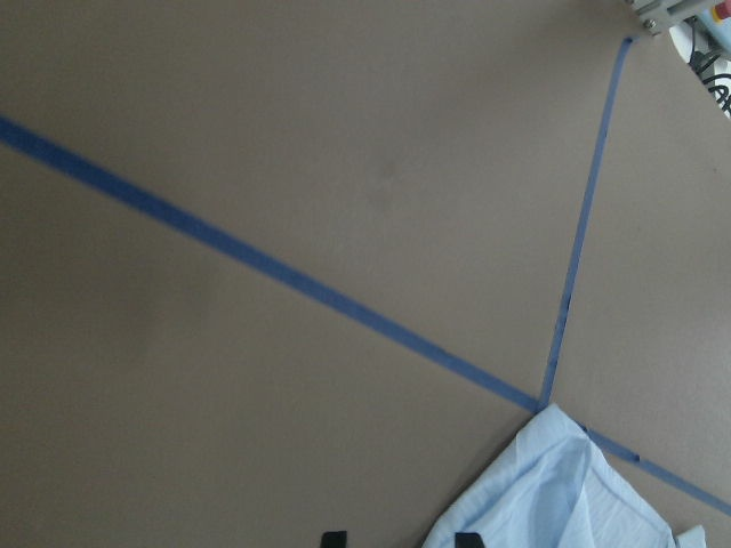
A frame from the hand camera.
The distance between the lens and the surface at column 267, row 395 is twenty-five centimetres.
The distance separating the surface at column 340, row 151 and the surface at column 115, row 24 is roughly twelve centimetres.
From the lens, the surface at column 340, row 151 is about twenty-nine centimetres away.
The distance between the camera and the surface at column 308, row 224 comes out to twenty-seven centimetres.
